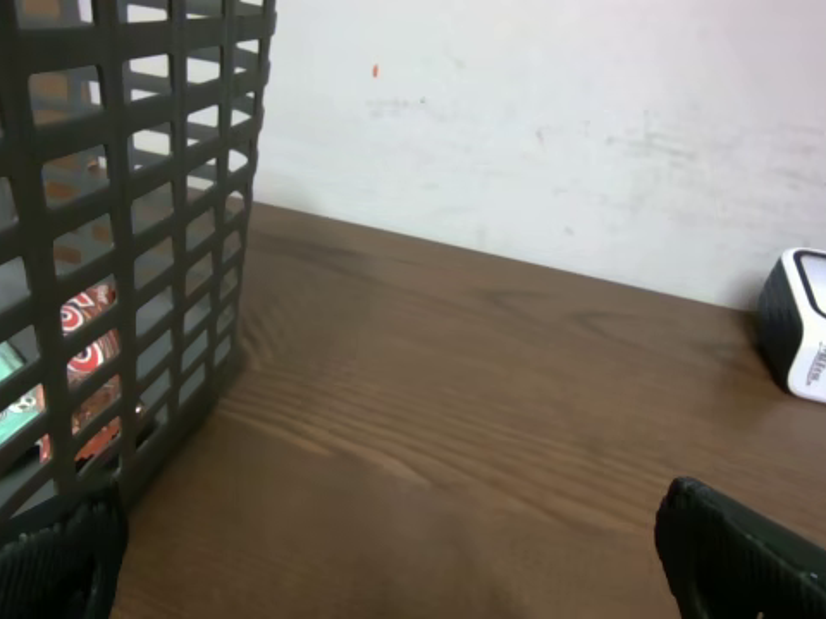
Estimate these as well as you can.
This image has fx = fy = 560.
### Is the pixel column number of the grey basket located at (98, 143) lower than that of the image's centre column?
yes

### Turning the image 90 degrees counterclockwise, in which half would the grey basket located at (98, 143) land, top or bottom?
bottom

